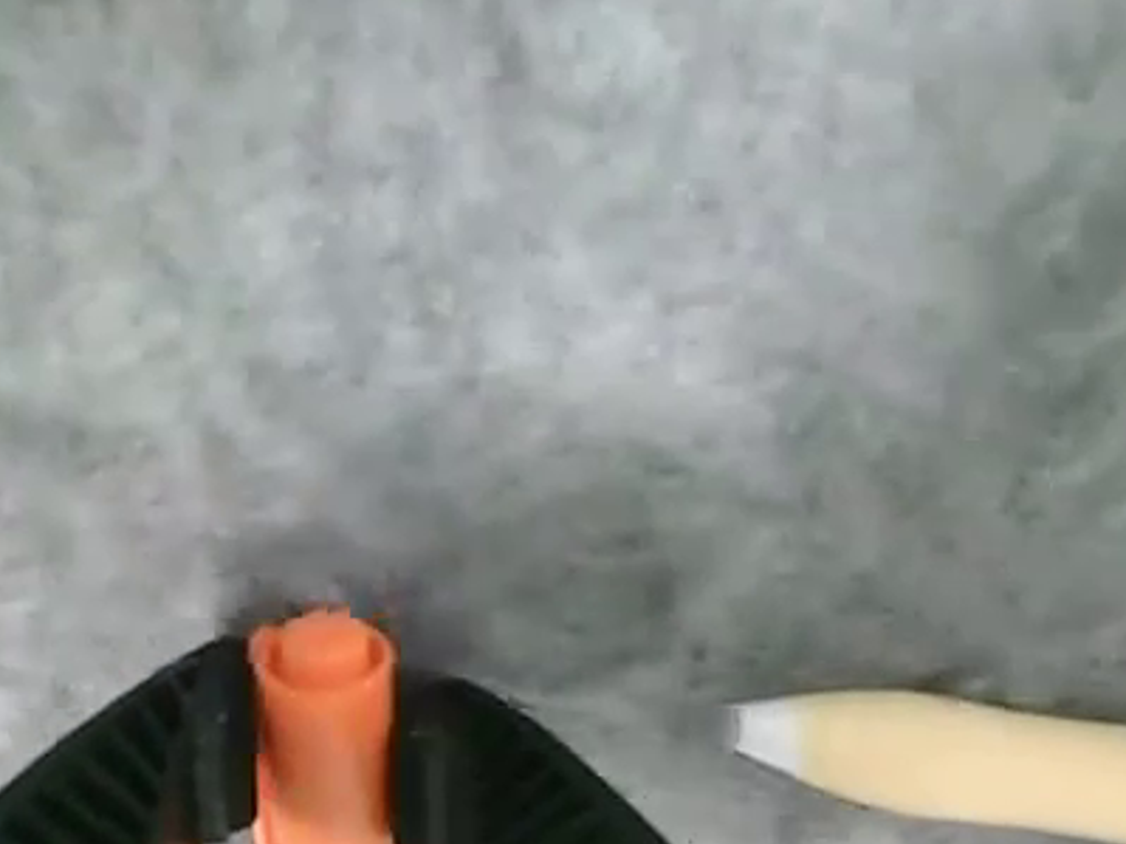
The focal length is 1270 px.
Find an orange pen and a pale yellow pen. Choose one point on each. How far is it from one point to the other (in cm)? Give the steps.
Orange pen: pixel (323, 791), depth ~ 11.2 cm
Pale yellow pen: pixel (1011, 763), depth ~ 11.4 cm
Difference across the image ~ 6.2 cm
Depth difference = 11.4 - 11.2 = 0.2 cm
Straight-line distance = sqrt(difference across the image**2 + depth difference**2) = sqrt(6.2**2 + 0.2**2) = 6.2 cm
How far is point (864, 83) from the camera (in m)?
0.096
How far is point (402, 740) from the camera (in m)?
0.112
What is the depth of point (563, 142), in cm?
9.8
